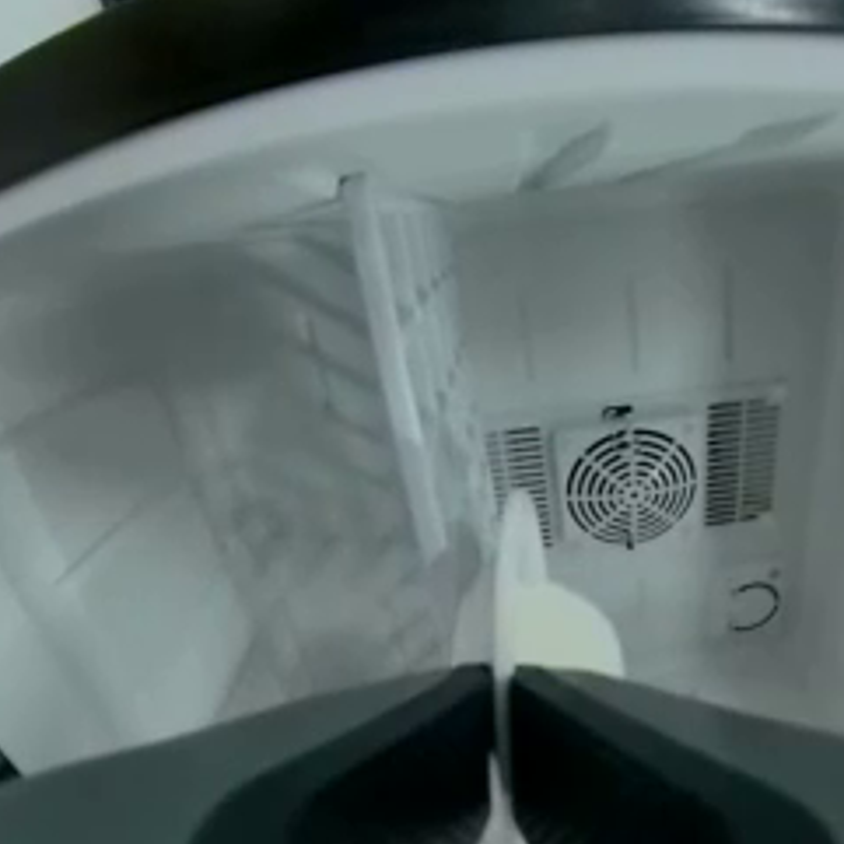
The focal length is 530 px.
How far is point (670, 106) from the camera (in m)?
0.068
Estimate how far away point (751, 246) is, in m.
0.267
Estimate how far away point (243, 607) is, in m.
0.300
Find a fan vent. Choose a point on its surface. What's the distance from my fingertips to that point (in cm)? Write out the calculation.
Where the fingertips would meet: pixel (539, 645), depth ~ 11.0 cm
Fan vent: pixel (628, 488), depth ~ 30.5 cm
Forward = object depth - fingertip depth = 30.5 - 11.0 = 19.5 cm
Right of the fingertips ~ 6.6 cm
Down from the fingertips ~ -0.3 cm
Total distance = sqrt(forward**2 + right**2 + down**2) = sqrt(19.5**2 + 6.6**2 + (-0.3)**2) = 20.6 cm
